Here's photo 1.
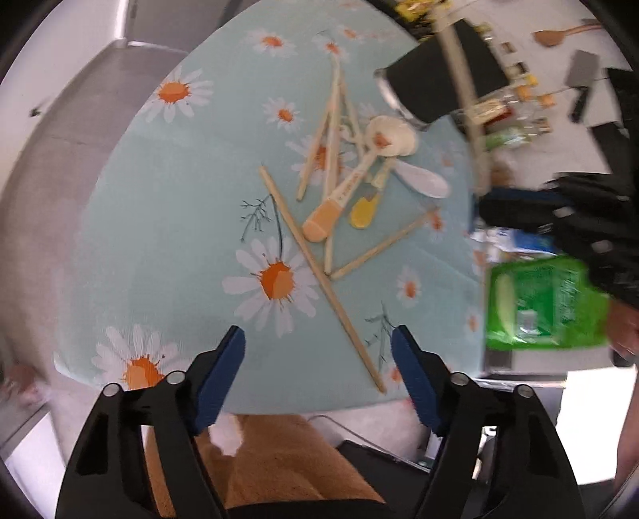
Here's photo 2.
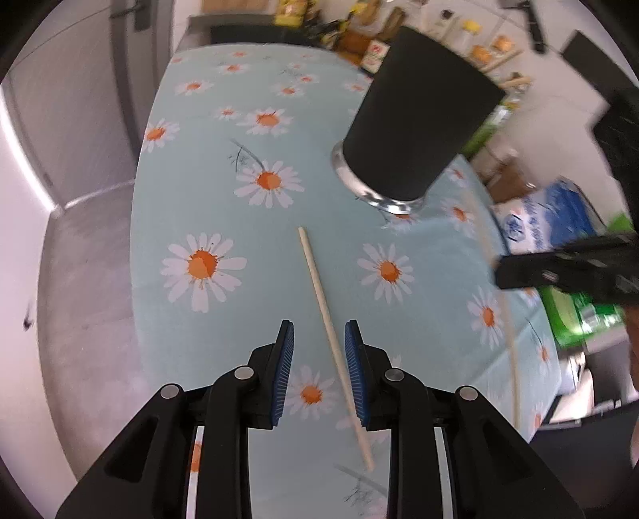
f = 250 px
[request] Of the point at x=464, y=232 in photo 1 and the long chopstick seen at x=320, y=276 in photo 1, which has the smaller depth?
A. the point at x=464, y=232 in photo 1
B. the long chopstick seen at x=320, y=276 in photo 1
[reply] B
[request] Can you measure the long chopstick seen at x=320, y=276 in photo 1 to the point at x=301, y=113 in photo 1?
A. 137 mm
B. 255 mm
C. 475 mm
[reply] A
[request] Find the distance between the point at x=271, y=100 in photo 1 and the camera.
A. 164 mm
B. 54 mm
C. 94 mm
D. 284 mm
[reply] A
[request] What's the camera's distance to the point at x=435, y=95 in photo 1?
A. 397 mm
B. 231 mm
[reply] B
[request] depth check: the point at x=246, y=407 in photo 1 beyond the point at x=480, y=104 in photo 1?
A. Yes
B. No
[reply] B
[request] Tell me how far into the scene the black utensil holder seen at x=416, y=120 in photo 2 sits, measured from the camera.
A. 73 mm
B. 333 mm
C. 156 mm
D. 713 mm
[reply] C
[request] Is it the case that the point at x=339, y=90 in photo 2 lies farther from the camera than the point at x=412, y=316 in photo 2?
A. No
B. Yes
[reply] B
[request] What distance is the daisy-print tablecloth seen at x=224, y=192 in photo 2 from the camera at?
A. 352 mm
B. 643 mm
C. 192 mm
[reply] C
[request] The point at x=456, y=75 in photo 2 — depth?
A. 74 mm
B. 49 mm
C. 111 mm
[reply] C
